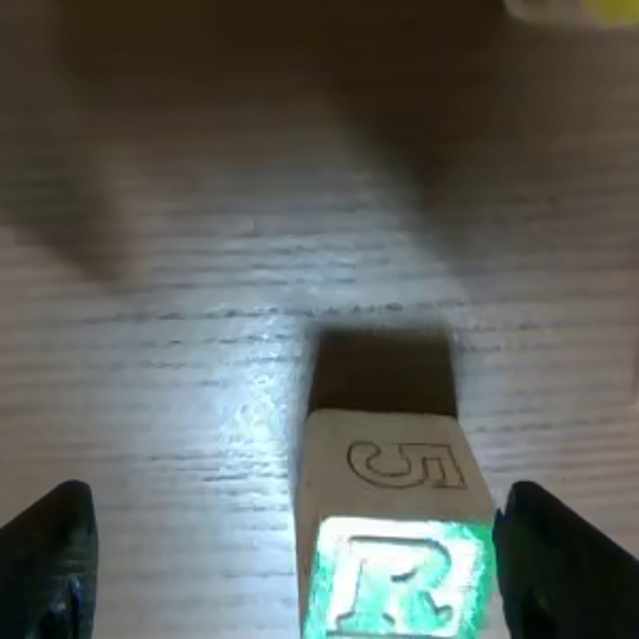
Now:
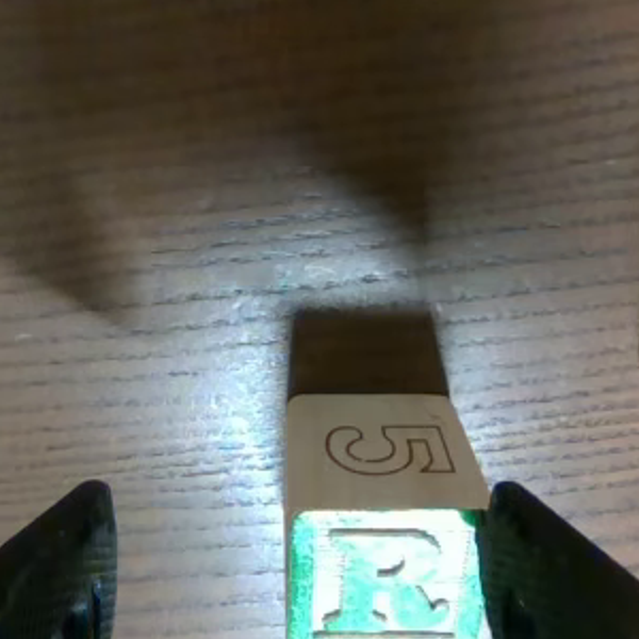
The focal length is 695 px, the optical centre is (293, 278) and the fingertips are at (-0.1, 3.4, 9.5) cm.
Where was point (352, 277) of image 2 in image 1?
[377, 304]
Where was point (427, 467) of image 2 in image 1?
[440, 483]
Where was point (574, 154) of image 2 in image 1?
[586, 205]
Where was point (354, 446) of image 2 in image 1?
[373, 460]
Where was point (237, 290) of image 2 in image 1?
[272, 309]
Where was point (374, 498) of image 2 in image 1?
[390, 509]
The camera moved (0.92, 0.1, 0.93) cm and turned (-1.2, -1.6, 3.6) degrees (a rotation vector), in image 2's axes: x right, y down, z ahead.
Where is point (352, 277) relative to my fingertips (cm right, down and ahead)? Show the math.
Same point in image 1: (377, 304)
Lens distortion: small
With the camera's turn undone = (377, 304) rotated by (1.2, 1.6, -3.6) degrees = (398, 284)
Disparity in x = 398 - 352 = 46 px
Pixels from centre = 398 - 293 = 105 px
Depth = (focal length × move right - pixels from centre × move ahead) / disparity = (695 × 0.92 - 105 × 0.93) / 46 = (639.4 - 97.65) / 46 = 541.75 / 46 = 11.8 cm
Right of the camera = (x - centre x) × depth / focal length = (352 - 293) × 11.8 / 695 = 1.0 cm
Down from the camera = (y - centre y) × depth / focal length = (277 - 278) × 11.8 / 695 = 0.0 cm
From the fingertips = (right, down, depth) - fingertips = (1.0, 0.0, 11.8) - (-0.1, 3.4, 9.5) = (1.1, -3.4, 2.3) cm
Between the fingers? no
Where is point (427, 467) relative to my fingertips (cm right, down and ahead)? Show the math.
Same point in image 1: (440, 483)
Lens distortion: small
With the camera's turn undone = (440, 483) rotated by (1.2, 1.6, -3.6) degrees = (472, 458)
Disparity in x = 472 - 427 = 45 px
Pixels from centre = 472 - 293 = 179 px
Depth = (focal length × move right - pixels from centre × move ahead) / disparity = (695 × 0.92 - 179 × 0.93) / 45 = (639.4 - 166.47) / 45 = 472.93 / 45 = 10.5 cm
Right of the camera = (x - centre x) × depth / focal length = (427 - 293) × 10.5 / 695 = 2.0 cm
Down from the camera = (y - centre y) × depth / focal length = (467 - 278) × 10.5 / 695 = 2.9 cm
From the fingertips = (right, down, depth) - fingertips = (2.0, 2.9, 10.5) - (-0.1, 3.4, 9.5) = (2.1, -0.5, 1.0) cm
Between the fingers? maybe
